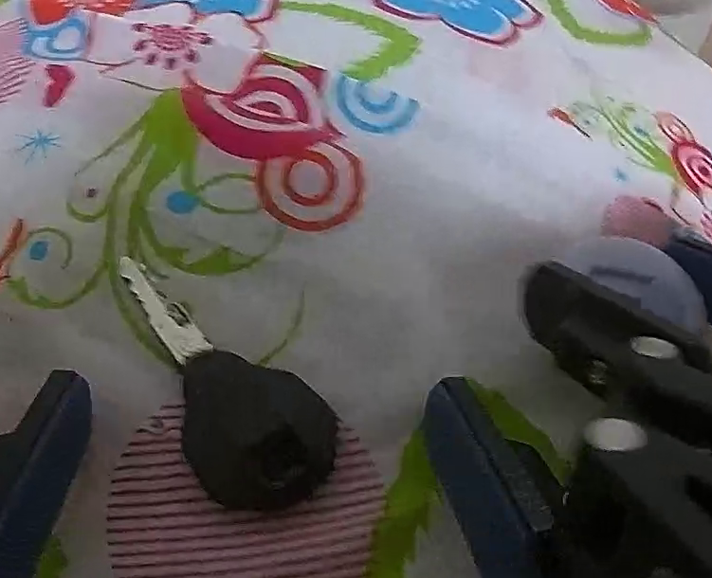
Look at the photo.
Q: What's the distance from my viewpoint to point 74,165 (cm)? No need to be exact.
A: 16
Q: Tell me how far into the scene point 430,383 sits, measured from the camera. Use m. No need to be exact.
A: 0.13
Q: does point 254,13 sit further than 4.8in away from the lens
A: yes
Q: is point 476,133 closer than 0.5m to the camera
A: yes
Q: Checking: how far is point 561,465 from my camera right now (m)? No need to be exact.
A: 0.13
